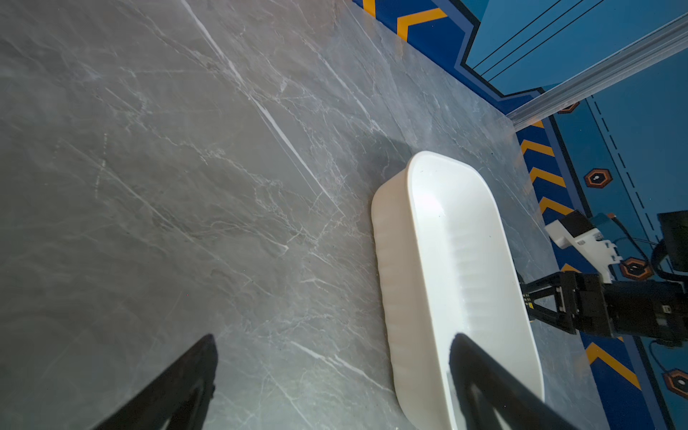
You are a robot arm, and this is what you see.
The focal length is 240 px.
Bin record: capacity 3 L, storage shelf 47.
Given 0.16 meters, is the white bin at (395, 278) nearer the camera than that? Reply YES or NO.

NO

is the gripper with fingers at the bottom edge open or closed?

It's open.

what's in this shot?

An empty white bin sits on a grey marble-patterned surface, with another robot arm reaching in from the right and a patterned wall behind it.

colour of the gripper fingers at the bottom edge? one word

Black

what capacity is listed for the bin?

3 L

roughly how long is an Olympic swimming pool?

50 metres

